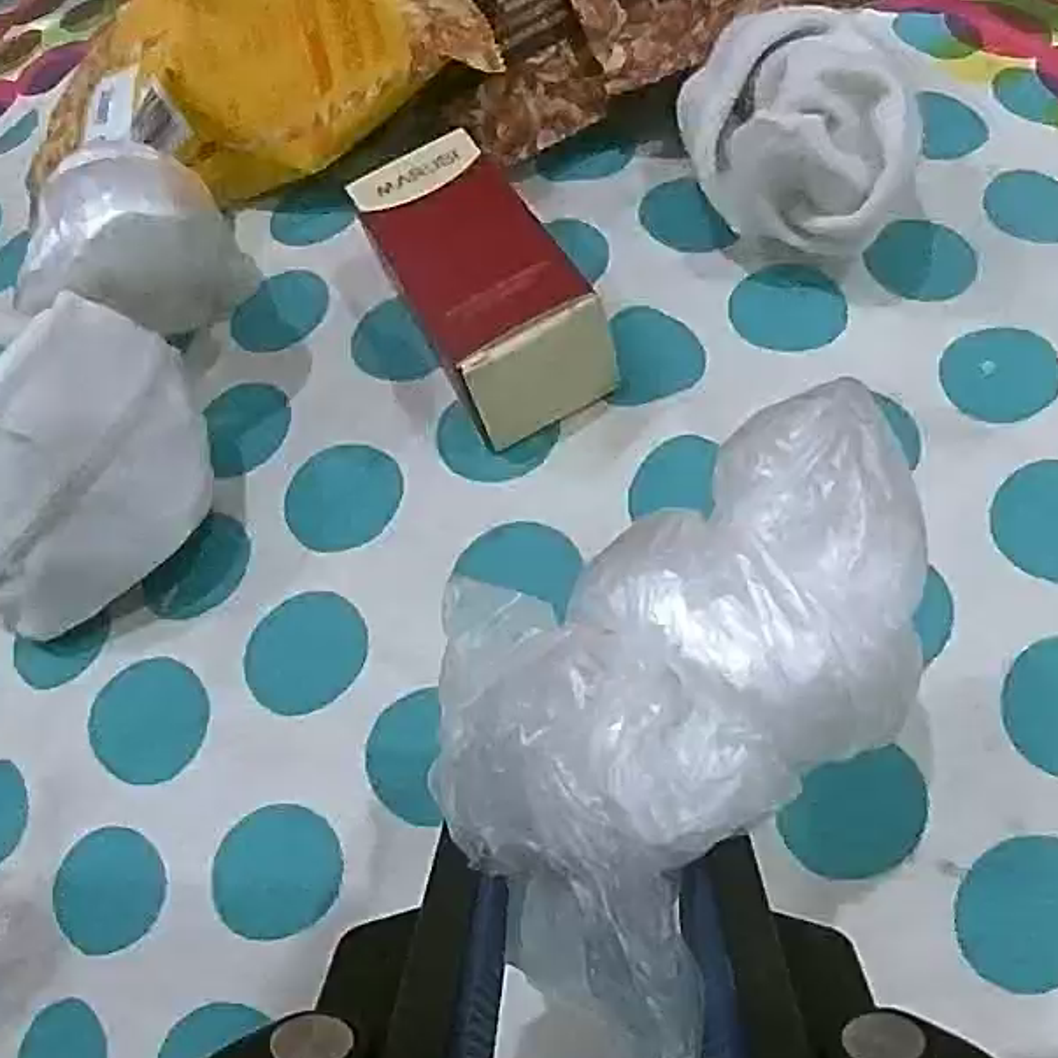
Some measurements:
Could you tell me the width of the red carton at column 497, row 297 (centimetres)? Return JSON.

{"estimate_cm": 2.9}

depth of the red carton at column 497, row 297
(in centimetres) Return JSON.

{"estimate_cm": 18.7}

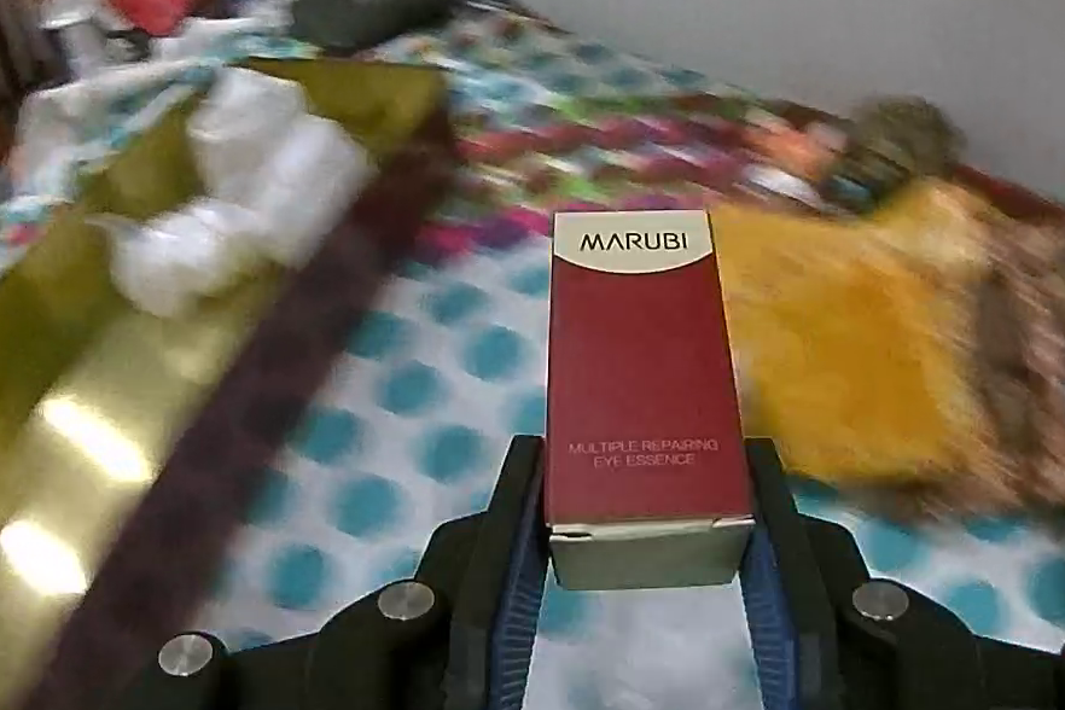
Could you tell me the width of the red MARUBI box at column 640, row 382 (centimetres)? Return JSON.

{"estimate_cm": 2.8}

depth of the tray at column 42, row 418
(in centimetres) Return JSON.

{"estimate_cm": 23.8}

